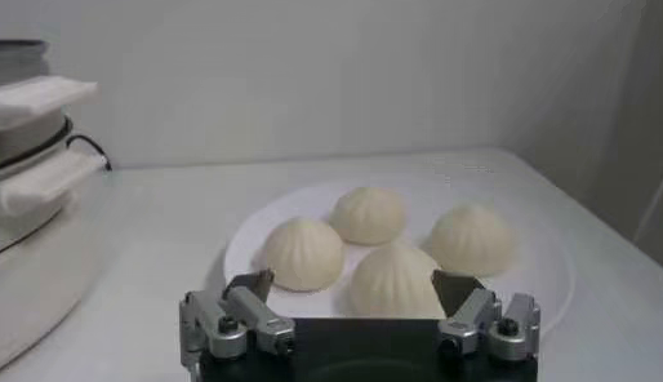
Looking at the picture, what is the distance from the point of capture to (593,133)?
2.377 ft

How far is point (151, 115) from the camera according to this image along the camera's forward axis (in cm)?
65.4

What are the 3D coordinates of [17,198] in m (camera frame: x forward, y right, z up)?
(0.274, -0.205, -0.004)

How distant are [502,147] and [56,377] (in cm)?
68.2

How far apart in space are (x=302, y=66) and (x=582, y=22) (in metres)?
0.438

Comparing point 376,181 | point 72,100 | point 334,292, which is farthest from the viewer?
point 376,181

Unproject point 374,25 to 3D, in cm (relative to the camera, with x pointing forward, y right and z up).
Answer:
(61.8, 6.4, 24.6)

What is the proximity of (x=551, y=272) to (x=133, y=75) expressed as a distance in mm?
606

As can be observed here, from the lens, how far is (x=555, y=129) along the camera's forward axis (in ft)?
2.351

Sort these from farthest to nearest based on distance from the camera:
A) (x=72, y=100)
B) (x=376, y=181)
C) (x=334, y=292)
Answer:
(x=376, y=181), (x=334, y=292), (x=72, y=100)

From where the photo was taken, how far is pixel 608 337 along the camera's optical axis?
35.3cm

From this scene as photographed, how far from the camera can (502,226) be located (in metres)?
0.411

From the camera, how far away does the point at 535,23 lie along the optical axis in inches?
24.96

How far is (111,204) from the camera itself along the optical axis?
560mm

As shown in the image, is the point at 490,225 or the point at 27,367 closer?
the point at 27,367

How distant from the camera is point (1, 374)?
0.317 m

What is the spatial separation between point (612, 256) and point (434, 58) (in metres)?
0.365

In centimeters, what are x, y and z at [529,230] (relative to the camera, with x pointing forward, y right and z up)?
(49.0, 23.0, -4.5)

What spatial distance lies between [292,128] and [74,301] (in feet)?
1.308

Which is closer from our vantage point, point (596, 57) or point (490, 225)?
point (490, 225)

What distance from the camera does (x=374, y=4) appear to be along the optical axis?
1.984 ft

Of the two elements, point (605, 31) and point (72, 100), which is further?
point (605, 31)

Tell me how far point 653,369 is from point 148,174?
0.642 m
